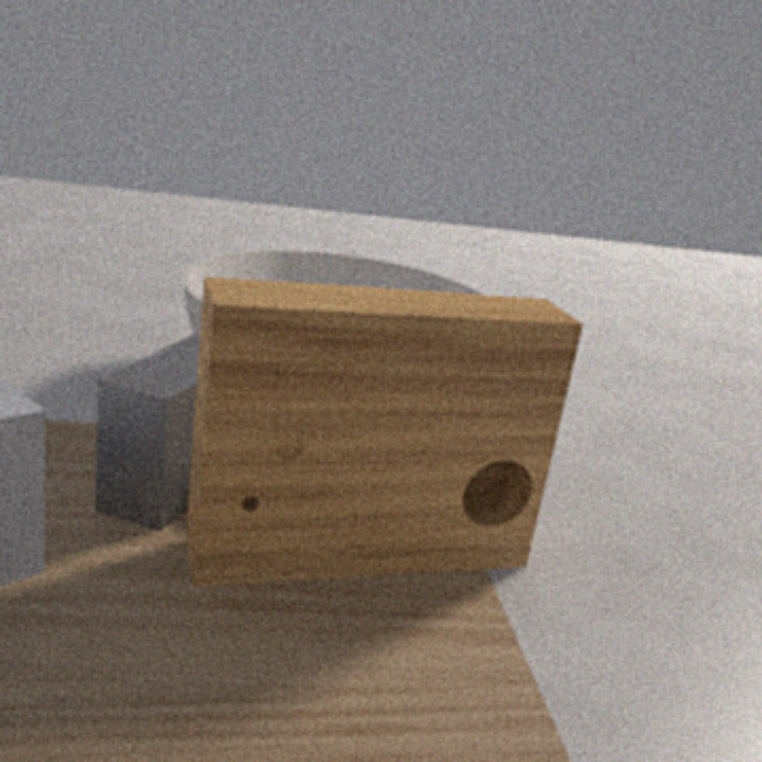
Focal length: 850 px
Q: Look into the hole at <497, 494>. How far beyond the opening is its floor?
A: 2.8 cm
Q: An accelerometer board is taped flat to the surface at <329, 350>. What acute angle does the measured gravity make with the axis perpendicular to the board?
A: 90°
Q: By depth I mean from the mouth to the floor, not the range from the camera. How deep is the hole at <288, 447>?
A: 0.3 cm
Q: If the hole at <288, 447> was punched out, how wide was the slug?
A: 1.1 cm
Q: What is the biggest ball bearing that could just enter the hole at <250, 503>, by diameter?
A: 0.7 cm
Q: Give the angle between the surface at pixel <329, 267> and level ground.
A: 81°
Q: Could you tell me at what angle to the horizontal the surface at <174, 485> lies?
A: 90°
